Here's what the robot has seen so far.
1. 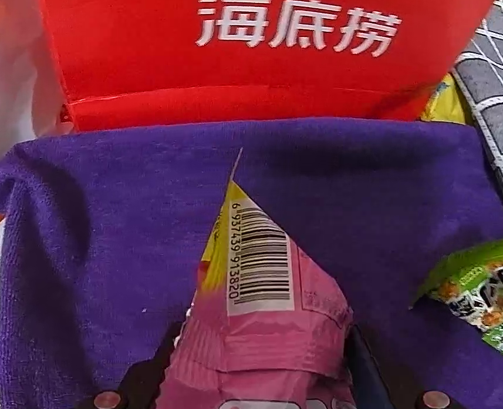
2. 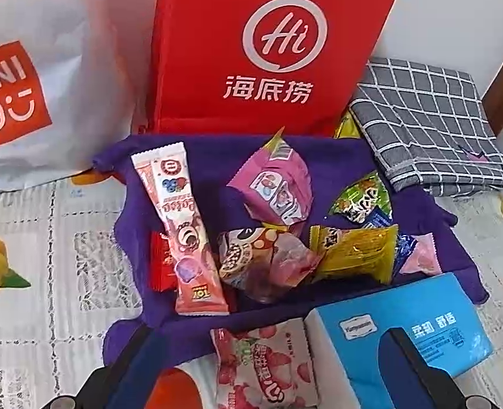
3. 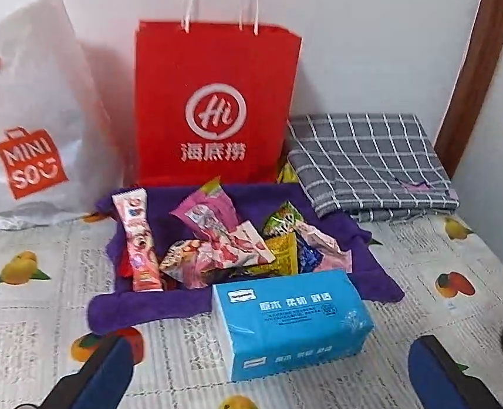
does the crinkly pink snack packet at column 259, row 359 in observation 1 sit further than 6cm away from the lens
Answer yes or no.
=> Yes
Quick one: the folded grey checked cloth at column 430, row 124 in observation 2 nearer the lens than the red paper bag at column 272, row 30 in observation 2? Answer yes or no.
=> No
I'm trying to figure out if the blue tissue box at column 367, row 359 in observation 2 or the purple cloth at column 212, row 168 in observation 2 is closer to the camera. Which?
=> The blue tissue box, it seems.
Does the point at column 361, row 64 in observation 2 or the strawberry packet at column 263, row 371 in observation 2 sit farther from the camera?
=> Farther: the point at column 361, row 64 in observation 2
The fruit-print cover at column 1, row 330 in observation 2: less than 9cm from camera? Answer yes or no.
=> No
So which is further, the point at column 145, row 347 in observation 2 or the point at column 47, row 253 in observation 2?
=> I think the point at column 47, row 253 in observation 2.
